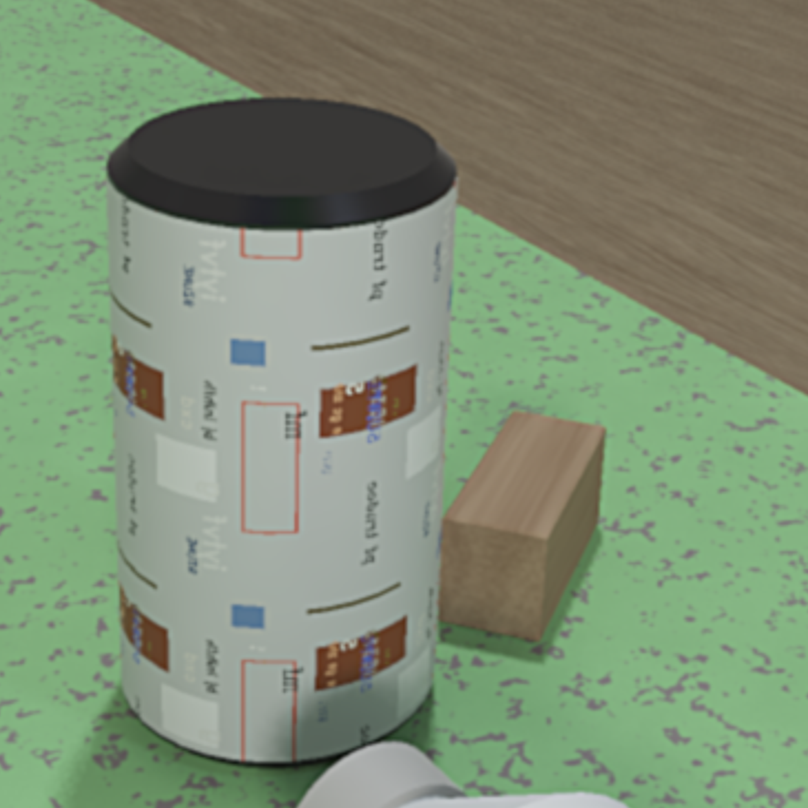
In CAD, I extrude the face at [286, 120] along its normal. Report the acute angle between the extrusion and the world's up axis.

0 deg

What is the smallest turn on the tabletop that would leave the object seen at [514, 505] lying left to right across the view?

71 deg

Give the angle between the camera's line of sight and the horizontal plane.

27 deg

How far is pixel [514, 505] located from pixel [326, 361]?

10 centimeters

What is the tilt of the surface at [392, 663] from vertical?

0 deg

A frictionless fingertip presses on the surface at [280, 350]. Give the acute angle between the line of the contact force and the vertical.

90 deg

